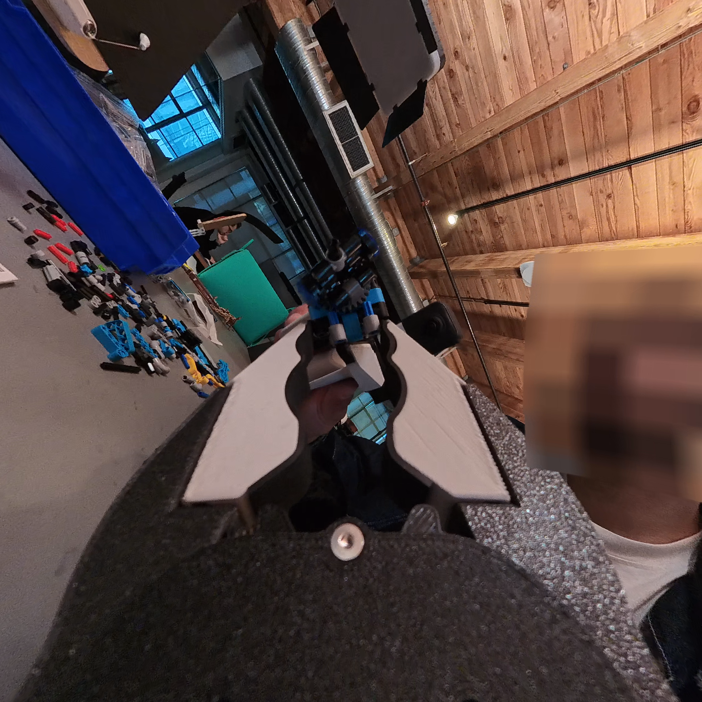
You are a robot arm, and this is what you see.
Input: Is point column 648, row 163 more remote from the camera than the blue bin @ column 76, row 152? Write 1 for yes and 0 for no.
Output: 1
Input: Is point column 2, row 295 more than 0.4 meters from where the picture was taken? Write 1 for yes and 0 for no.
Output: 0
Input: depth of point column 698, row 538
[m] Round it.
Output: ~0.29 meters
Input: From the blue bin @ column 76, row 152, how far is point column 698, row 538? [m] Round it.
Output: ~0.78 meters
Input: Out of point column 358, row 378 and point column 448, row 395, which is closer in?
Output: point column 448, row 395
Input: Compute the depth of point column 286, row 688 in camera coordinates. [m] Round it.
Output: ~0.04 meters
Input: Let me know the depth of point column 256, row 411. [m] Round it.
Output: ~0.08 meters
